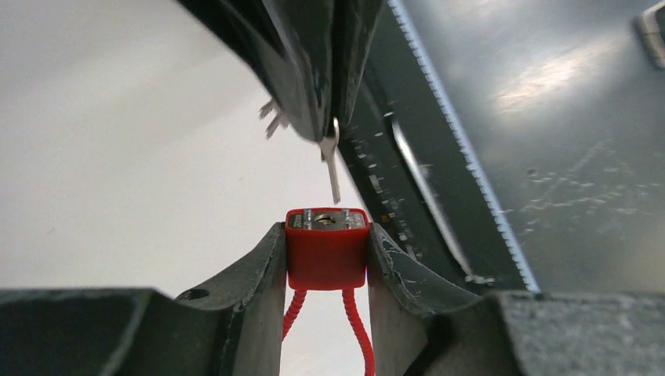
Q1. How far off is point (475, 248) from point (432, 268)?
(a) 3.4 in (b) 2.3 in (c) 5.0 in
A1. b

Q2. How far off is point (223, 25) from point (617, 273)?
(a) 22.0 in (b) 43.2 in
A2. a

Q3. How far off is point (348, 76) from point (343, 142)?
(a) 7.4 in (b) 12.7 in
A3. b

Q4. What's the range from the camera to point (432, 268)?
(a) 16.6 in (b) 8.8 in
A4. a

